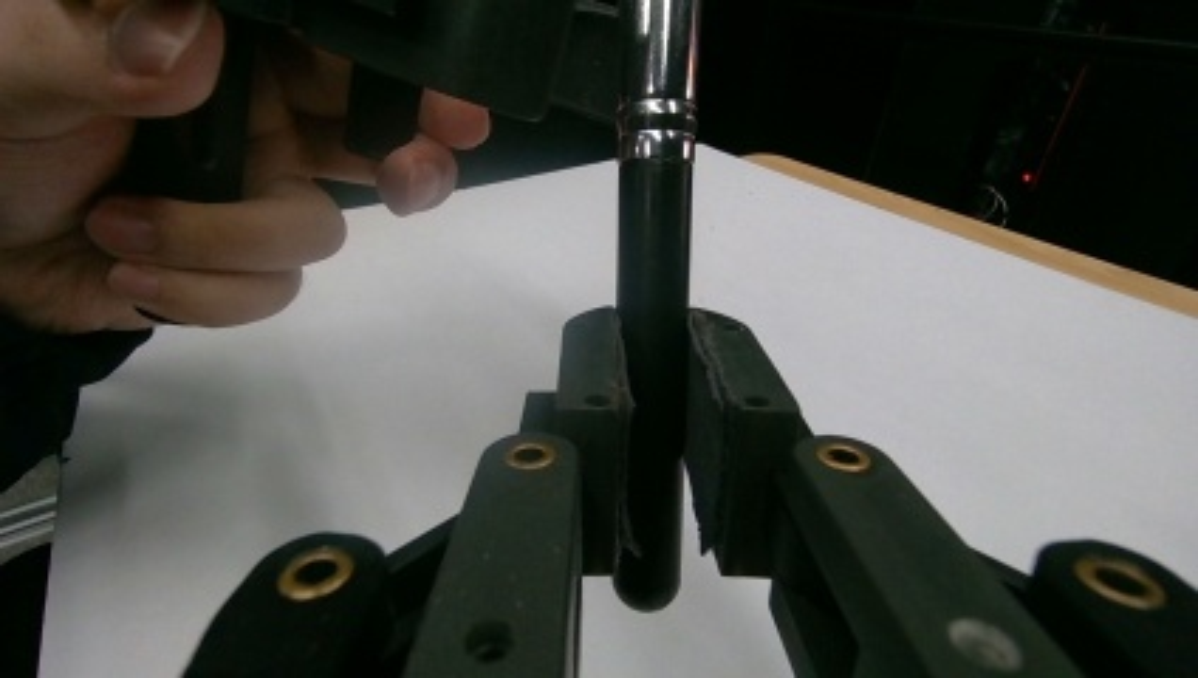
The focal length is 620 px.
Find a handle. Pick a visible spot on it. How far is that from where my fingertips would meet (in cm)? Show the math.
Where the fingertips would meet: pixel (646, 374), depth ≈ 11.2 cm
Handle: pixel (651, 255), depth ≈ 8.4 cm
Ahead = object depth - fingertip depth = 8.4 - 11.2 = -2.8 cm
Right of the fingertips ≈ -0.1 cm
Down from the fingertips ≈ -1.8 cm
Total distance = sqrt(ahead^2 + right^2 + down^2) = sqrt((-2.8)^2 + (-0.1)^2 + (-1.8)^2) = 3.3 cm
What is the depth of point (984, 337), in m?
0.31
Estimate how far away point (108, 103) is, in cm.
11.0
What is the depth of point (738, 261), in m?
0.38
